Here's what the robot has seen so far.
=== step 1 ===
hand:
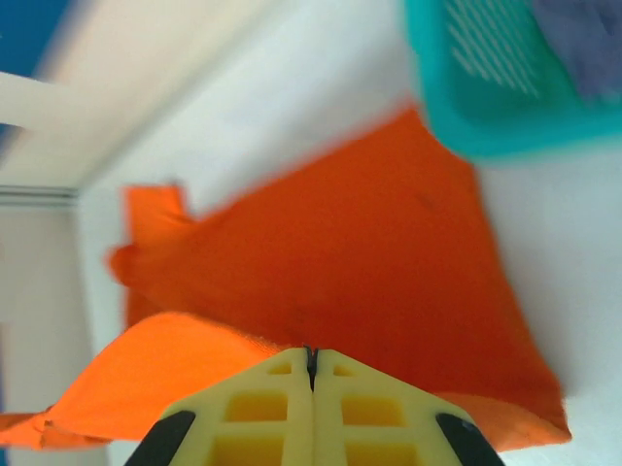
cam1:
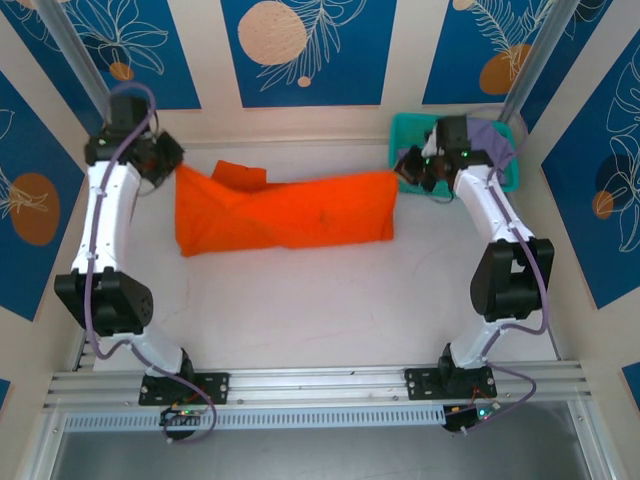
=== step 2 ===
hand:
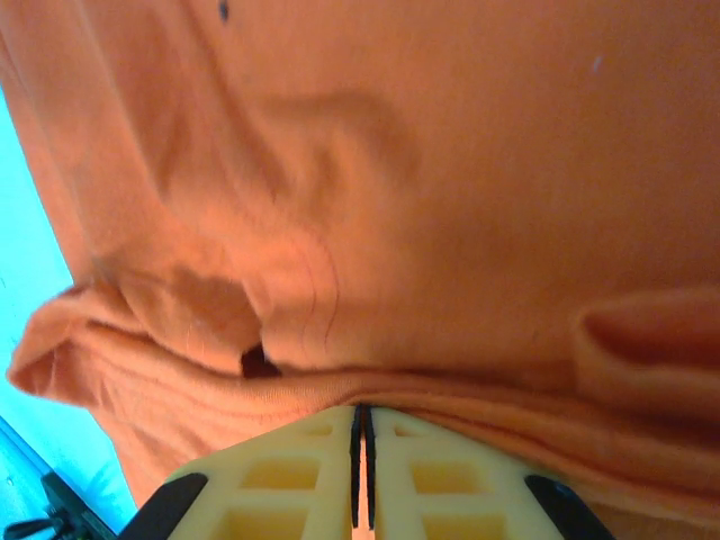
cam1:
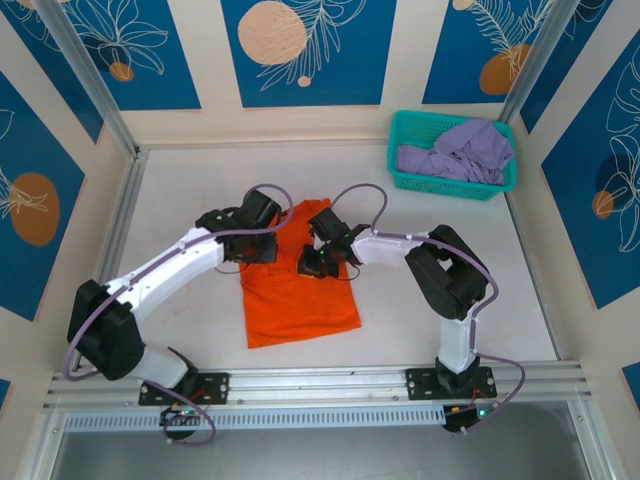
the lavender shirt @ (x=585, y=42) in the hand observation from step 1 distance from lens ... 209 mm.
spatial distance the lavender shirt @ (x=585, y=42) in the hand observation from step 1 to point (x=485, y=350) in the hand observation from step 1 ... 192 mm.
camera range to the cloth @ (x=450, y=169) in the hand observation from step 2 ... 73 mm.
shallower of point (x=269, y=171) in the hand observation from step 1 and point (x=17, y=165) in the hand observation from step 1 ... Point (x=269, y=171) in the hand observation from step 1.
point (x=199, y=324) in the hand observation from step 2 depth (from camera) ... 117 mm.
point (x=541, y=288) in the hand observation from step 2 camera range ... 70 mm.
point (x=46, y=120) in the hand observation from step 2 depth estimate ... 150 mm.
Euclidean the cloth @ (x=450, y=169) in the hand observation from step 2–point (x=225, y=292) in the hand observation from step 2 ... 73 mm.
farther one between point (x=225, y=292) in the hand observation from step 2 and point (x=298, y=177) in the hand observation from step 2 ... Point (x=225, y=292) in the hand observation from step 2.
